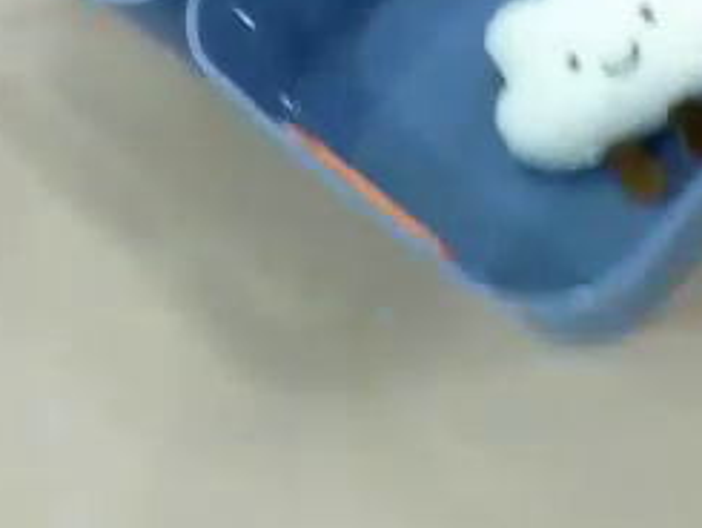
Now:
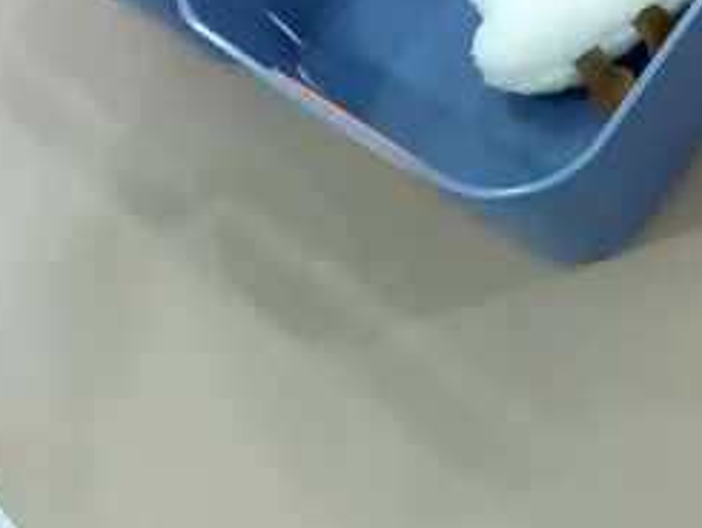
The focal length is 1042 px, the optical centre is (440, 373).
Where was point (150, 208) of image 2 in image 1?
[127, 230]
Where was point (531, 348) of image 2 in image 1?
[524, 432]
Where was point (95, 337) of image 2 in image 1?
[62, 361]
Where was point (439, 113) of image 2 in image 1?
[447, 174]
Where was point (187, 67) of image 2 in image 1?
[175, 80]
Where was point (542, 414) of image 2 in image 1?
[531, 500]
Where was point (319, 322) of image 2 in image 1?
[304, 378]
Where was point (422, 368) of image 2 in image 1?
[410, 439]
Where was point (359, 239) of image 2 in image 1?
[351, 295]
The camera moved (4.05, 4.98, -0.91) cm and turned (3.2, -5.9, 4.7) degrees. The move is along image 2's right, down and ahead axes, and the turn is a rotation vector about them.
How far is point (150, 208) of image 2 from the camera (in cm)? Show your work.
Same point in image 1: (127, 230)
Lens distortion: too large to triangulate
Estimated depth ≈ 48.3 cm
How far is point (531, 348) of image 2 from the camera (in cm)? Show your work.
Same point in image 1: (524, 432)
Lens distortion: small
Without the rotation = (524, 432) rotated by (-3.2, 5.9, -4.7) degrees = (641, 480)
Parallax in y = 480 - 348 = 132 px
Pixels from centre = 480 - 373 = 107 px
Depth = (focal length * move down - pixels from centre * move ahead) / parallax = (1042 * 4.98 - 107 * (-0.91)) / 132 = (5189.16 - (-97.37)) / 132 = 5286.53 / 132 = 40.0 cm
